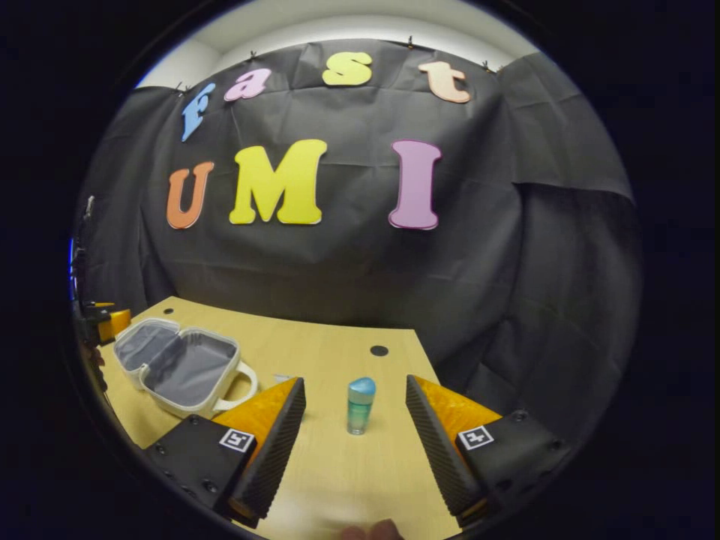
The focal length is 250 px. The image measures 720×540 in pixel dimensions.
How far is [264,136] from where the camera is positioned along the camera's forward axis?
2.449 feet

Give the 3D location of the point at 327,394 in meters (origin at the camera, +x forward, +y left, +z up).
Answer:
(0.494, 0.074, -0.323)

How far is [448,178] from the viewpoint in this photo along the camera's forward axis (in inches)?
29.77

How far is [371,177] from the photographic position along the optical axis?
759mm

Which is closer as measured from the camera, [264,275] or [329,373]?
[329,373]

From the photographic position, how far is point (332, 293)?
84.9cm

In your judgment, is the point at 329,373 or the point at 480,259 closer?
the point at 329,373

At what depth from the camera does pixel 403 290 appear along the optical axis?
2.774 feet

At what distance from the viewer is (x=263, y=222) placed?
0.81 meters

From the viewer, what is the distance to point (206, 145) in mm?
757

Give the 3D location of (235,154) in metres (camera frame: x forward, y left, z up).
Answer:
(0.772, 0.471, 0.527)

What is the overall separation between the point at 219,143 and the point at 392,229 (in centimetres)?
81.0

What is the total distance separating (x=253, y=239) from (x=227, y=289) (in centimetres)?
24.9

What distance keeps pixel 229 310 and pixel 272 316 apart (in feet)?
0.64

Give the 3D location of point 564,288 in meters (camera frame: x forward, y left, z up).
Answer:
(0.638, -0.715, -0.048)

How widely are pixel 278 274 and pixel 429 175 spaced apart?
2.120 ft

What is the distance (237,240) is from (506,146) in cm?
111.9

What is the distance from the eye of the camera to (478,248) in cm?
82.2

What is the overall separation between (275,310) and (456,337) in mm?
710

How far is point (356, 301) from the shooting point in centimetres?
85.5

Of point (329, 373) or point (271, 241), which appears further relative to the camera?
point (271, 241)
